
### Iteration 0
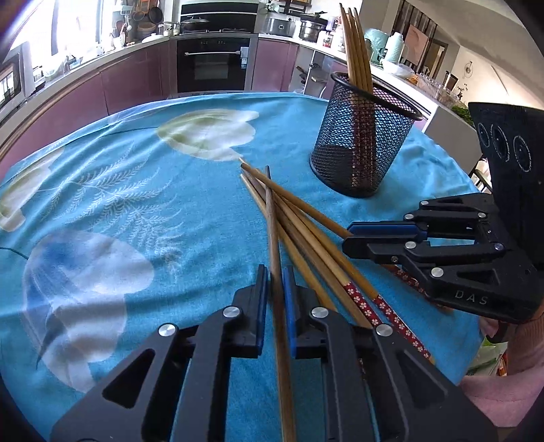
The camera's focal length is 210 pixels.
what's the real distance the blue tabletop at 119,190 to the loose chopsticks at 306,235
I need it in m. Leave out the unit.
0.165

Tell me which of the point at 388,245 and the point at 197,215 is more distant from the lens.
point at 197,215

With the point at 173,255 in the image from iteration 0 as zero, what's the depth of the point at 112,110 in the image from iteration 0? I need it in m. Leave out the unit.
0.609

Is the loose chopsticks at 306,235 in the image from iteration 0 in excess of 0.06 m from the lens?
Yes.


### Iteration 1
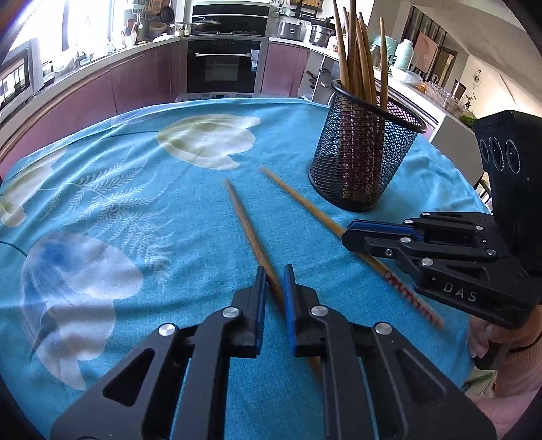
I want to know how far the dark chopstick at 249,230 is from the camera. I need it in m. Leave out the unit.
0.153

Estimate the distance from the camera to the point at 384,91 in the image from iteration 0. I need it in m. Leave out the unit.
0.166

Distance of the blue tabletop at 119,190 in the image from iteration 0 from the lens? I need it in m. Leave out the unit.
0.148

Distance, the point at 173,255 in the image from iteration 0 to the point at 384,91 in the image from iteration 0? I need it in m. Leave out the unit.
0.243

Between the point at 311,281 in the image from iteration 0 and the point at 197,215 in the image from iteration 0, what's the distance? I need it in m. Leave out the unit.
0.093

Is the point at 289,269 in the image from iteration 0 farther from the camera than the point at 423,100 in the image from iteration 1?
No.

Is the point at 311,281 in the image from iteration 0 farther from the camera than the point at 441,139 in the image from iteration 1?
No.

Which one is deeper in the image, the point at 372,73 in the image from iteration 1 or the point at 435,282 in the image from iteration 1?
point at 372,73 in the image from iteration 1

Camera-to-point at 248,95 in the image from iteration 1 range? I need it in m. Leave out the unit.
2.026

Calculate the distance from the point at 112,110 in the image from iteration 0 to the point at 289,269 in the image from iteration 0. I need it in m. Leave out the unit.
1.214

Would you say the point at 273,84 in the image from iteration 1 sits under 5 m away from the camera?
Yes.

